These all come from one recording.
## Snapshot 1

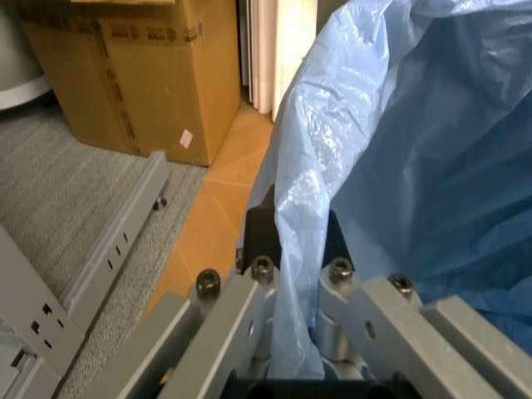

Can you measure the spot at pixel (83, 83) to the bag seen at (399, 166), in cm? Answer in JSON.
{"value_cm": 91.1}

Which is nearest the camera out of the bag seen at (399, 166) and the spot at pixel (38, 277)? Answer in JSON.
{"value": "bag seen at (399, 166)"}

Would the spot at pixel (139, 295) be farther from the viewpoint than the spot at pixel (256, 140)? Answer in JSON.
{"value": false}

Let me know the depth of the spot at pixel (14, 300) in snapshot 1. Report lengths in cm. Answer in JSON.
{"value_cm": 37.8}

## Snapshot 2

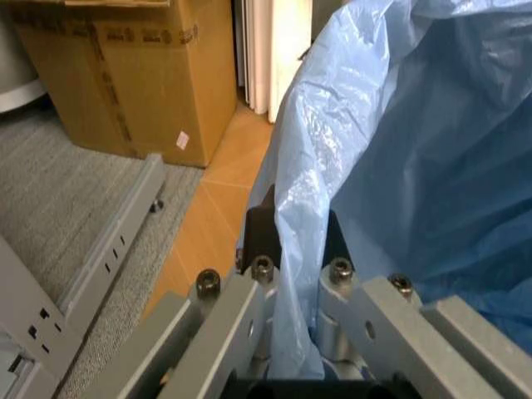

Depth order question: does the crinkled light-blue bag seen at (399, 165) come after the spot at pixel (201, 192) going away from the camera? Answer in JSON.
{"value": false}

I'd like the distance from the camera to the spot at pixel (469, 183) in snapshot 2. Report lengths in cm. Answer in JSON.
{"value_cm": 20.0}

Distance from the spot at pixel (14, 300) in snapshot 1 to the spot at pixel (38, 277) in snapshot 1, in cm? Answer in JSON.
{"value_cm": 3.8}

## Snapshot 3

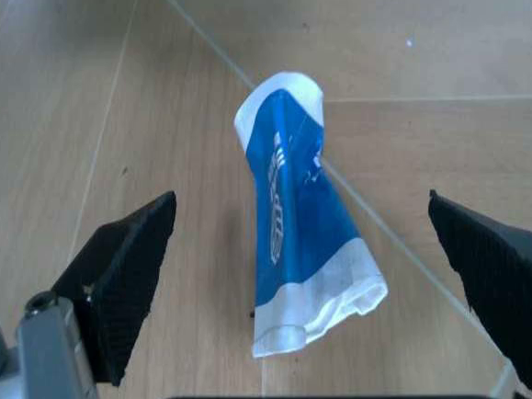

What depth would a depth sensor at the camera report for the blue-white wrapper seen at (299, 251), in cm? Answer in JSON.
{"value_cm": 15.5}

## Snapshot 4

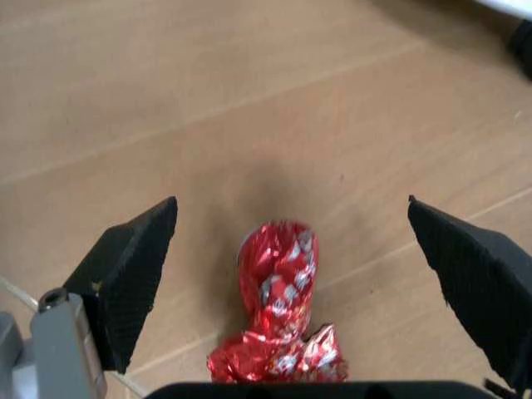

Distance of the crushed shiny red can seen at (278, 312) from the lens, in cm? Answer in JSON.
{"value_cm": 14.7}

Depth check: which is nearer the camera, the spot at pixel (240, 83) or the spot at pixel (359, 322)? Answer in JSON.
{"value": "spot at pixel (359, 322)"}

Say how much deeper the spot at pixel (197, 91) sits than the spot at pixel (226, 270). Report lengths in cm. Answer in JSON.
{"value_cm": 4.6}

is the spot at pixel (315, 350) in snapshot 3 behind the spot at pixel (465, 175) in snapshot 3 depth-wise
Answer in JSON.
{"value": false}

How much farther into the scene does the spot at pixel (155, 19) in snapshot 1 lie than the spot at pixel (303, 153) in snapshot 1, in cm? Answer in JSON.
{"value_cm": 54.6}

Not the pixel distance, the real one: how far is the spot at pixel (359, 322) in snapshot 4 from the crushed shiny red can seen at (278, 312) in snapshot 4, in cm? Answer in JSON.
{"value_cm": 8.6}

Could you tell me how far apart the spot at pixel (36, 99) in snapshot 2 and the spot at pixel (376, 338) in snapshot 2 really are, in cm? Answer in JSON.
{"value_cm": 130.7}

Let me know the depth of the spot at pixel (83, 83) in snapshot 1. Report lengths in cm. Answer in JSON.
{"value_cm": 79.8}

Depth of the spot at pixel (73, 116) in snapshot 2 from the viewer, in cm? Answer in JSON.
{"value_cm": 86.6}

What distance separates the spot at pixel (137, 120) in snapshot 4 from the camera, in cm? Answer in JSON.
{"value_cm": 24.6}

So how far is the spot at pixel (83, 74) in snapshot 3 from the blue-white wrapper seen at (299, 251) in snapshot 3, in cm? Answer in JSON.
{"value_cm": 24.8}

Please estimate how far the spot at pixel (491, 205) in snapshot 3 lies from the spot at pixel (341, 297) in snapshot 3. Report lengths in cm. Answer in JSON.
{"value_cm": 13.4}

